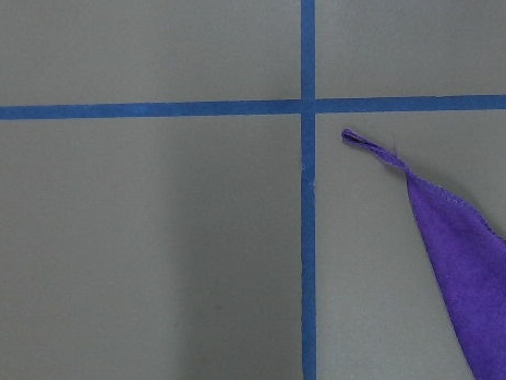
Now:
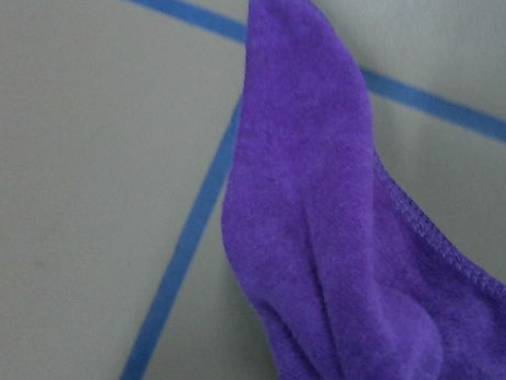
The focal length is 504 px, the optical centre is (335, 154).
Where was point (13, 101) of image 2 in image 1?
[151, 212]
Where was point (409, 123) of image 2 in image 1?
[419, 122]
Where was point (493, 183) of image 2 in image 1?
[489, 140]
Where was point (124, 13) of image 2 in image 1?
[198, 124]
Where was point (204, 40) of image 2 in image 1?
[260, 121]
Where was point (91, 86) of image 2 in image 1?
[198, 182]
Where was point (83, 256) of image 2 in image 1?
[244, 292]
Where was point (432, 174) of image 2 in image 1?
[447, 149]
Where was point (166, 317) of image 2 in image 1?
[314, 308]
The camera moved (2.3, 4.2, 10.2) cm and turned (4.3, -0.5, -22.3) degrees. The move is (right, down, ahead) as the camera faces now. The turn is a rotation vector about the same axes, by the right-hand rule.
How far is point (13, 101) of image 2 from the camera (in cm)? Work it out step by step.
Same point in image 1: (151, 212)
Lens distortion: small
Without the rotation = (151, 212) rotated by (-4.3, 0.5, 22.3) degrees = (139, 176)
Parallax in x = 139 - 13 = 126 px
Pixels from centre = 139 - 335 = -196 px
Depth = (focal length × move right - pixels from centre × move ahead) / parallax = (504 × 2.3 - (-196) × 10.2) / 126 = (1159.2 - (-1999.2)) / 126 = 3158.4 / 126 = 25.1 cm
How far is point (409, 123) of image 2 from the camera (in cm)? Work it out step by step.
Same point in image 1: (419, 122)
Lens distortion: small
Without the rotation = (419, 122) rotated by (-4.3, 0.5, 22.3) degrees = (422, 194)
Parallax in y = 194 - 123 = 71 px
Pixels from centre = 194 - 154 = 40 px
Depth = (focal length × move down - pixels from centre × move ahead) / parallax = (504 × 4.2 - 40 × 10.2) / 71 = (2116.8 - 408) / 71 = 1708.8 / 71 = 24.1 cm
